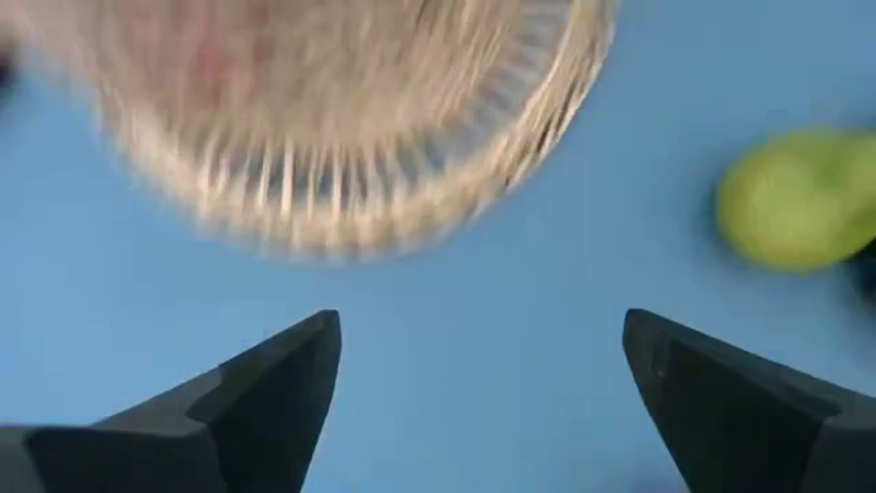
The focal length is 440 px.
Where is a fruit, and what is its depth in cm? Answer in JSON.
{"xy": [798, 189], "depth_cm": 21.6}
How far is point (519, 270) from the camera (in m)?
0.287
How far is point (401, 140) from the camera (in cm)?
29.8
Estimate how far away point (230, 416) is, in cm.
6.1
